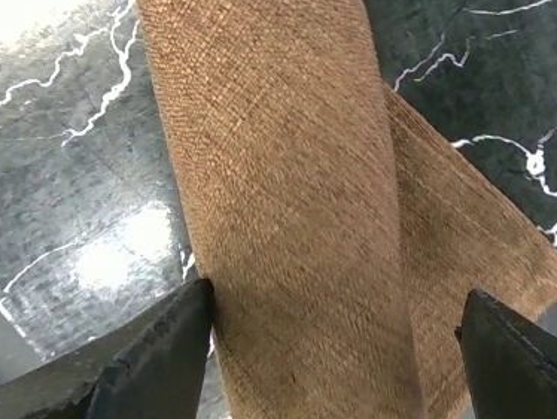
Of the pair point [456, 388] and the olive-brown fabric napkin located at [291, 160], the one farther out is point [456, 388].
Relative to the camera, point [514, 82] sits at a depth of 5.9 inches.
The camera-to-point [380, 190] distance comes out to 5.0 inches.
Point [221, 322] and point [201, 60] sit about 2.3 inches from each other.
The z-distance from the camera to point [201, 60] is 4.7 inches.
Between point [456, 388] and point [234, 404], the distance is 2.8 inches.
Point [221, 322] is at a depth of 5.4 inches.
